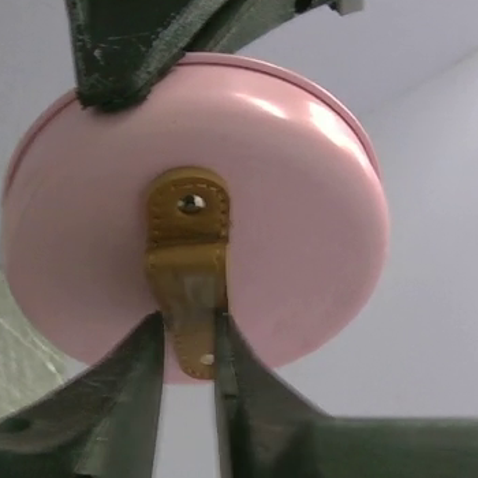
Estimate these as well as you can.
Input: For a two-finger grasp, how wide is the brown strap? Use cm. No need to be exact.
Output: 2
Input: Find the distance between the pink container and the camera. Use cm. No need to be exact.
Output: 12
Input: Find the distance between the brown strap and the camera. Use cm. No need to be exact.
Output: 12
